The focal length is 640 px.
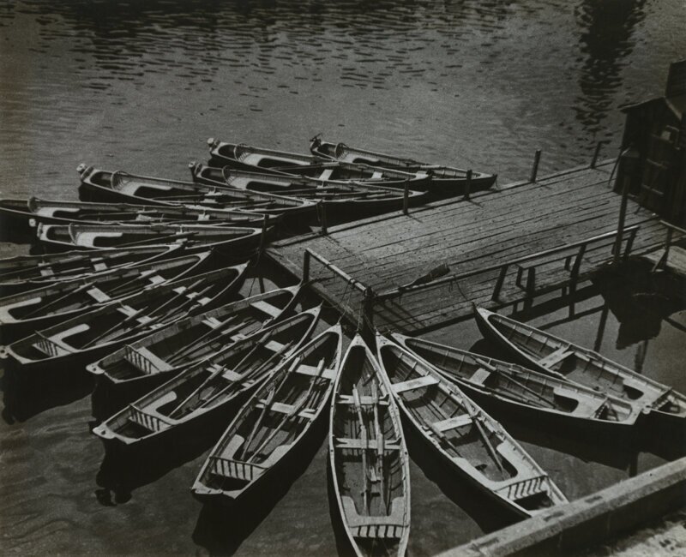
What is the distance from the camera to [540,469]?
51.1ft

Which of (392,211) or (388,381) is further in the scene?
(392,211)

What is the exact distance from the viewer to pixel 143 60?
54.0 m

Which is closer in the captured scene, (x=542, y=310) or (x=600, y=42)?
(x=542, y=310)

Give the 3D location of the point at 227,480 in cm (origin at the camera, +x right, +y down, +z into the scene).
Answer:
(-280, 491, 1566)

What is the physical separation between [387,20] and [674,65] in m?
48.5

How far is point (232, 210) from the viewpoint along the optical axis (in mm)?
27781

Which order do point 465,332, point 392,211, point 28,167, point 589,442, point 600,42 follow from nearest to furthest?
point 589,442 < point 465,332 < point 392,211 < point 28,167 < point 600,42

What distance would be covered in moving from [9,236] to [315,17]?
48.9m

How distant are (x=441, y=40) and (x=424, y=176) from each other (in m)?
38.0

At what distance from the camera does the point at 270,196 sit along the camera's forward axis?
29.5 meters

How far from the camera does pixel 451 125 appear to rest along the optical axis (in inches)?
1784

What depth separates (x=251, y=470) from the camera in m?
15.6

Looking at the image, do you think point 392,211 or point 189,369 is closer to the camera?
point 189,369

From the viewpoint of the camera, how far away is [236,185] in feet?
104

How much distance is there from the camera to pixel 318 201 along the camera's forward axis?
28719 millimetres

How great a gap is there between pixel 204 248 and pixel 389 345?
945cm

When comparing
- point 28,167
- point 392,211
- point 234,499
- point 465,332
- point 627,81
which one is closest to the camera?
point 234,499

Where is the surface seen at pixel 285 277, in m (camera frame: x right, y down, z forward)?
(-2.22, -0.05, 24.78)

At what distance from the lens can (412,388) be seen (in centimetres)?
1848

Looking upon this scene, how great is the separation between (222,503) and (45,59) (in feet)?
160

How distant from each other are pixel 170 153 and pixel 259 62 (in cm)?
2069

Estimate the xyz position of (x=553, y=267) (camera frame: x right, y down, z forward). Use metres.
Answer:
(7.97, -0.41, 24.42)
